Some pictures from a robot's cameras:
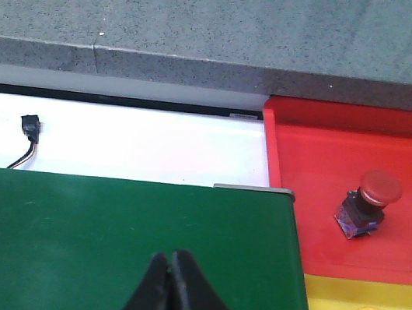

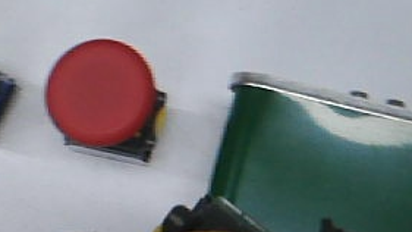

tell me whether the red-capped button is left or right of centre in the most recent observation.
left
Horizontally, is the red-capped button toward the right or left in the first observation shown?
right
